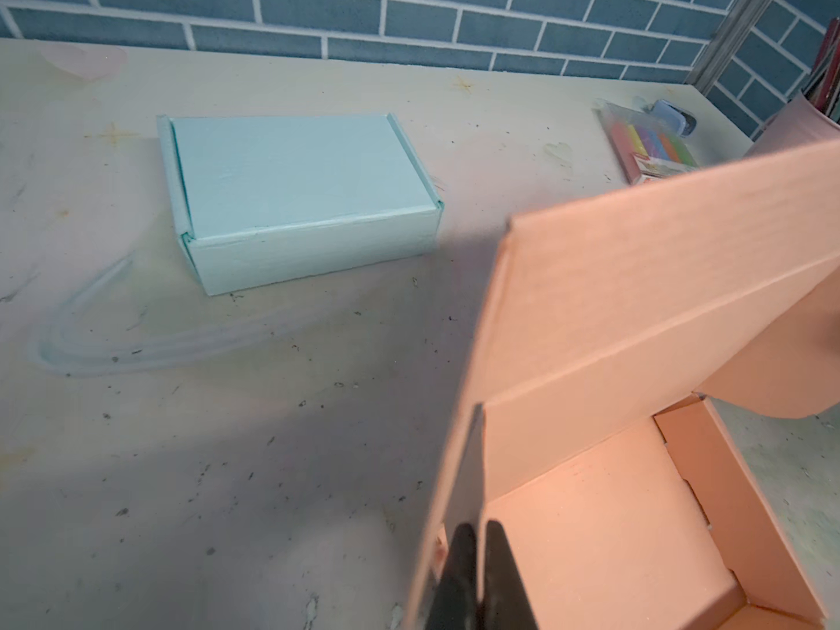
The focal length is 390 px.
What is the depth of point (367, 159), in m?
0.28
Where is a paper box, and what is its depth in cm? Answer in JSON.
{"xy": [674, 544], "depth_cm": 22.2}
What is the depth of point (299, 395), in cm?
22.0
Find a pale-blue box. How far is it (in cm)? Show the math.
Position in the image: (296, 196)
Opposite edges: (172, 208), (421, 164)
Size in the image = √((421 − 172)² + (208 − 164)²) = 253 px
Physical size ≈ 15.4 cm
Distance = focal length × physical size ÷ size in the image = 390 × 15.4 ÷ 253 = 23.7 cm
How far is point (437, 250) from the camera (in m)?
0.31
